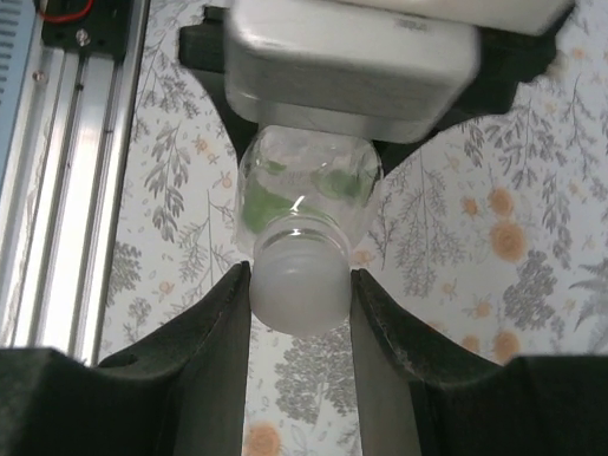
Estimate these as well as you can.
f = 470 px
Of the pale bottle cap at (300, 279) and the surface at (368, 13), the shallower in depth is the surface at (368, 13).
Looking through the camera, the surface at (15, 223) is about 14.9 inches away.
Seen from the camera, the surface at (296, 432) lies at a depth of 15.5 inches.
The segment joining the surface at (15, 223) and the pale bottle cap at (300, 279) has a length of 12.8 inches.
